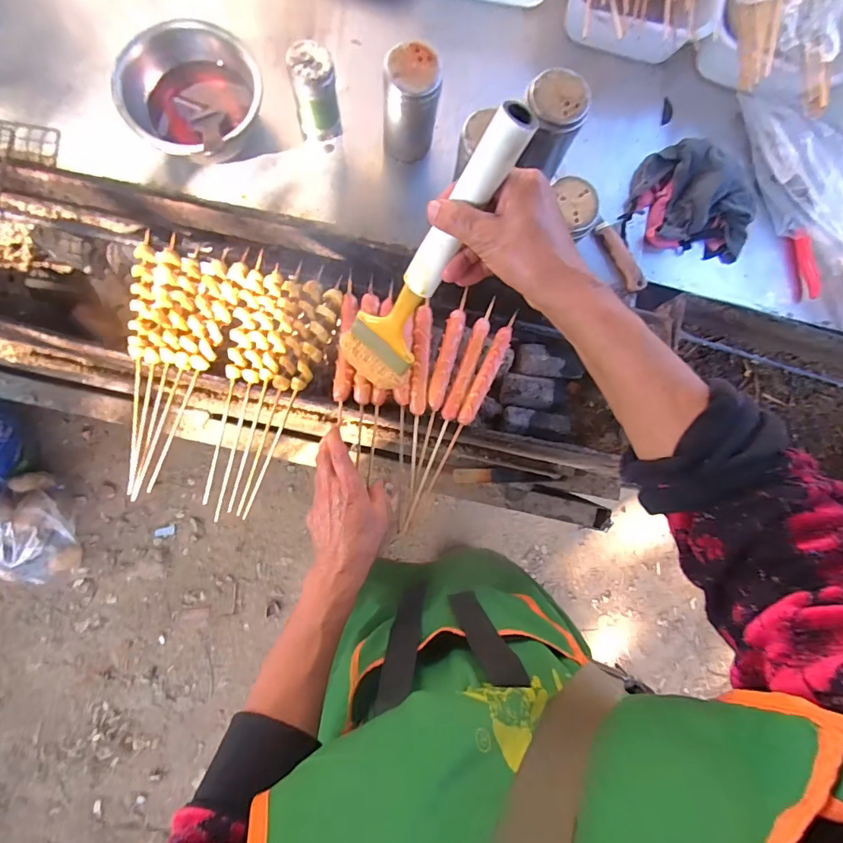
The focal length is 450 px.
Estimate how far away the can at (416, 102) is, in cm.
51.8
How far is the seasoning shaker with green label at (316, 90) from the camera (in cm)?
52.1
